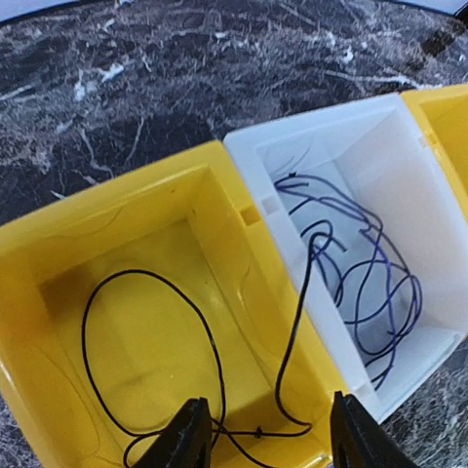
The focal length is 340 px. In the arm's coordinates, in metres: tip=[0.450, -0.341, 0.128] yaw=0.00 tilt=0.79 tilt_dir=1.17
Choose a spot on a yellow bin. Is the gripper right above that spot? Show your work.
Yellow bin: at (156, 348)
Going straight down, the gripper lands at: (208, 375)
Gap right in the image ≈ -0.030 m
Gap up in the image ≈ 0.016 m
Image right, in the arm's axes = (cos(yaw), sin(yaw)) = (cos(0.00), sin(0.00)) = (1.000, 0.000)
Image up, in the arm's axes = (-sin(yaw), cos(yaw)) = (0.000, 1.000)
Move = gap right · image right + gap up · image up = -0.030 · (1.000, 0.000) + 0.016 · (0.000, 1.000) = (-0.030, 0.016) m
Target = tip + move = (0.450, -0.341) + (-0.030, 0.016) = (0.420, -0.325) m
Distance to move = √((-0.030)² + 0.016²) = 0.034 m
Lined up (within 0.02 m)? 0.034 ≥ 0.02, so no
